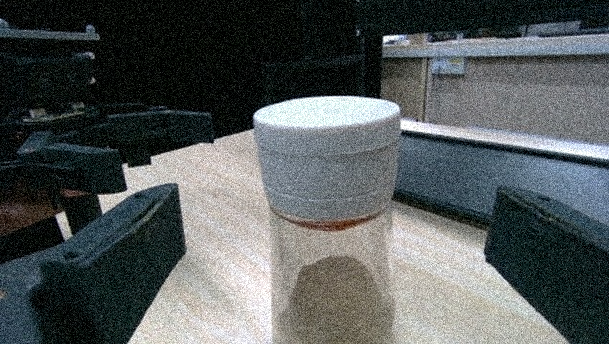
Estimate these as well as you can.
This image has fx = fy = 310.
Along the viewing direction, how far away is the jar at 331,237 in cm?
about 11.4 cm
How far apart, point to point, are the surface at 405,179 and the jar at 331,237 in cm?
about 27.6 cm
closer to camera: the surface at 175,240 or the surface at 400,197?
the surface at 175,240
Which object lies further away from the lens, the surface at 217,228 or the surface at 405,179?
the surface at 405,179
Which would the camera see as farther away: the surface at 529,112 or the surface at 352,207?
the surface at 529,112
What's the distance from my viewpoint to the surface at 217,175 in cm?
about 42.7 cm
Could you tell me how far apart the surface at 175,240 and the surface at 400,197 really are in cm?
about 28.9 cm
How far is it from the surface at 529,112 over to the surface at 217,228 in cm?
about 160.3 cm
